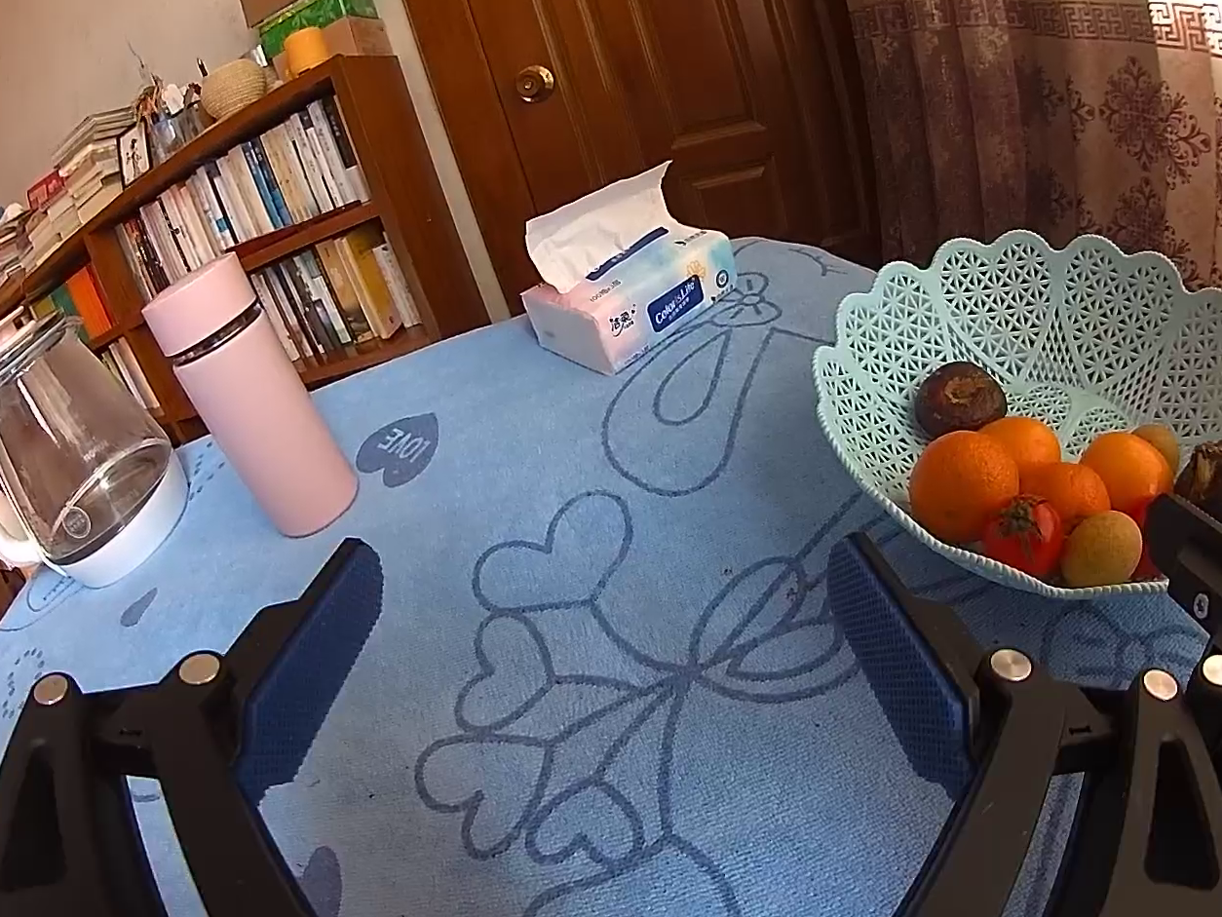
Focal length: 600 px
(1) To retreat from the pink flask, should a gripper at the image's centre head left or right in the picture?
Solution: right
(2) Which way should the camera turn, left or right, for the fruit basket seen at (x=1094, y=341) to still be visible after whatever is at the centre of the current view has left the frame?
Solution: right
